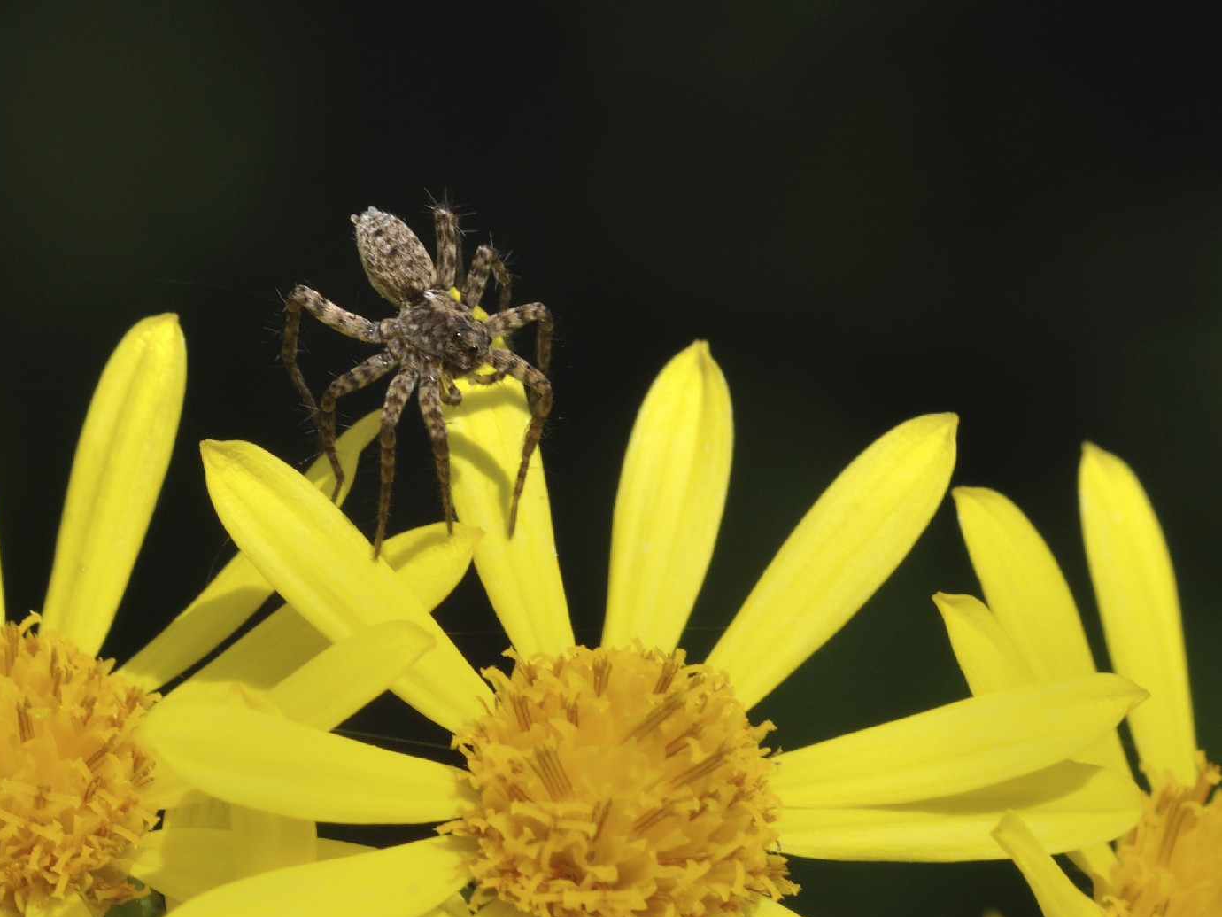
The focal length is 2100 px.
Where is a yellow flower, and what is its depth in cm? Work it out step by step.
Location: (618, 717)
Endpoints: (143, 737), (1134, 689)
Size in the image = sqrt((1134 - 143)**2 + (737 - 689)**2) = 992 px
Real size ~ 2.5 cm
Depth = focal length * real size / size in the image = 2100 * 2.5 / 992 = 5.3 cm
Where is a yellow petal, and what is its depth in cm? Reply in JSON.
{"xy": [956, 745], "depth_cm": 5.4}
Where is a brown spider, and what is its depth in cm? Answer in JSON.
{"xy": [422, 342], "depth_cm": 6.2}
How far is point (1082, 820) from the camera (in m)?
0.053
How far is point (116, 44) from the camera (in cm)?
7.8
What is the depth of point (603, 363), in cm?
7.9
